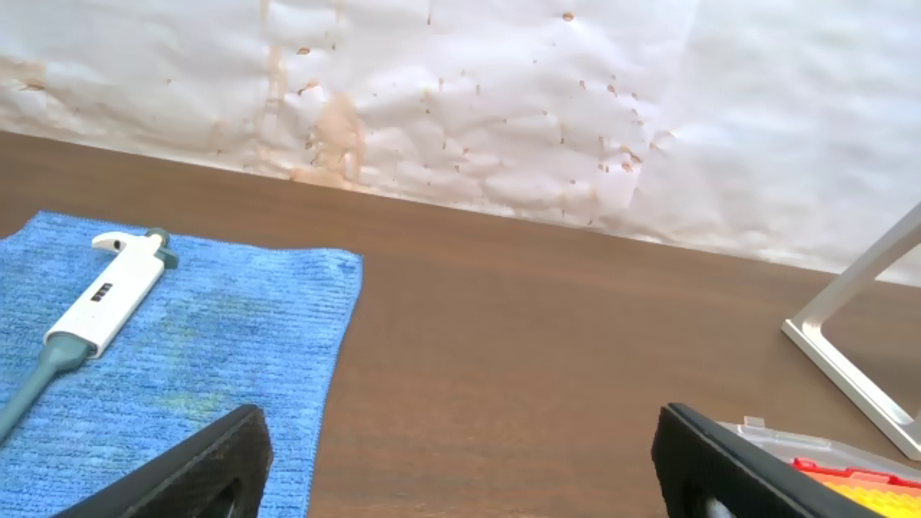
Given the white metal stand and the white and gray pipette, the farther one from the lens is the white metal stand.
